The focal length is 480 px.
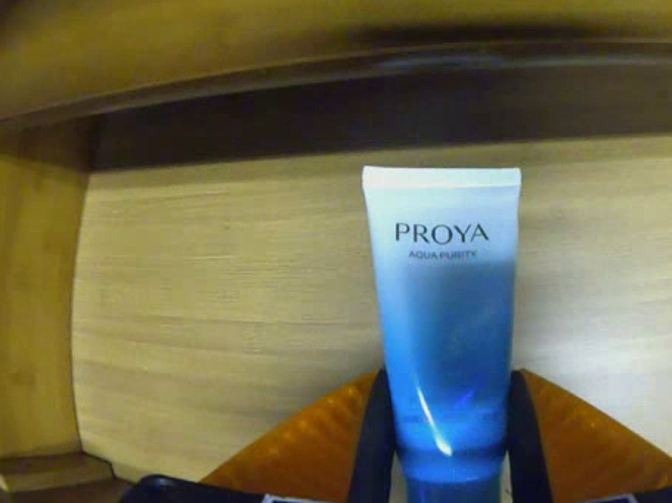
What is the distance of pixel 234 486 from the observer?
9.0 centimetres

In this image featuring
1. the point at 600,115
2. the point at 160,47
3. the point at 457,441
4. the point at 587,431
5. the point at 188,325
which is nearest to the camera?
the point at 587,431

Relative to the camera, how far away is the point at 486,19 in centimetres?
11.9

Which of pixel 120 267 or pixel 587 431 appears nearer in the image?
pixel 587 431

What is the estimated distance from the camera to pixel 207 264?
0.237 metres

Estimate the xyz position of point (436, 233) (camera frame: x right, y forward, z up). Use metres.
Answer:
(0.023, 0.108, 0.004)

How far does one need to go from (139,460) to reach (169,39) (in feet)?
0.779

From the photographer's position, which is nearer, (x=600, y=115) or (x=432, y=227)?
(x=432, y=227)

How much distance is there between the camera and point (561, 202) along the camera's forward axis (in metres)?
0.190

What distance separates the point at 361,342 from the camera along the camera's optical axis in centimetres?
20.3

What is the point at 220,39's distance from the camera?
0.147 m

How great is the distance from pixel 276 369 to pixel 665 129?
0.725ft

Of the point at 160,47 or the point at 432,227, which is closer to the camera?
the point at 432,227

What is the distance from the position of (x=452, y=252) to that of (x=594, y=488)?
67 mm

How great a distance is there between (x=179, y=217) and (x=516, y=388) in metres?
0.192

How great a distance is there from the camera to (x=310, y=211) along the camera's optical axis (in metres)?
0.224

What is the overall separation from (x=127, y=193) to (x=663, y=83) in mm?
300

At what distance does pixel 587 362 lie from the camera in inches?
6.83

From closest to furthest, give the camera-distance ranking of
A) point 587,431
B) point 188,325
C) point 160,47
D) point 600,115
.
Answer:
1. point 587,431
2. point 160,47
3. point 600,115
4. point 188,325

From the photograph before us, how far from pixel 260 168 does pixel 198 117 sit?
0.061 m

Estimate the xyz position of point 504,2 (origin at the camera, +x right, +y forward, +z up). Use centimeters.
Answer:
(4.7, 11.9, 8.5)

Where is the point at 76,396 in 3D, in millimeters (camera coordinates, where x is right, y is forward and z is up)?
(-165, 255, -105)

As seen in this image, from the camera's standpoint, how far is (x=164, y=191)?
0.256 meters
